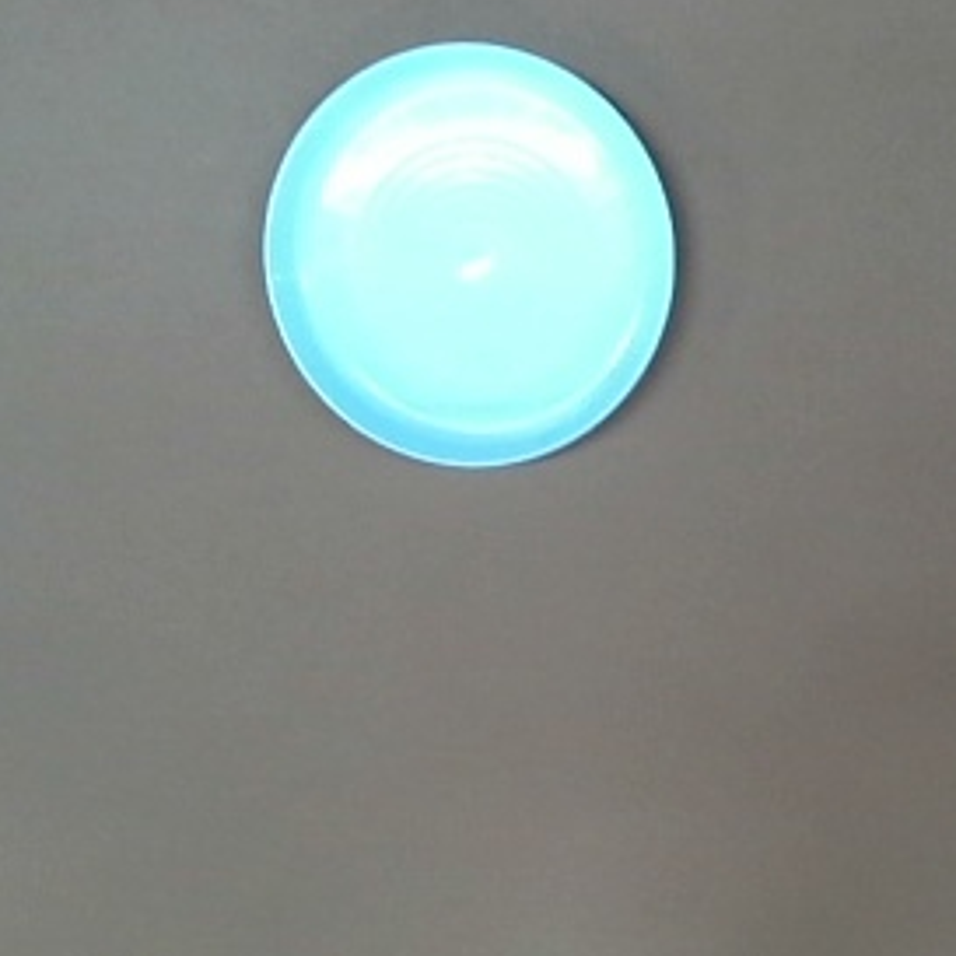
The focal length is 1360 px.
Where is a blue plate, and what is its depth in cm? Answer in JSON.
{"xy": [467, 243], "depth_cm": 61.6}
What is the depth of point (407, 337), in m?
0.628
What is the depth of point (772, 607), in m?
0.648
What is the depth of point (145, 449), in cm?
65.4
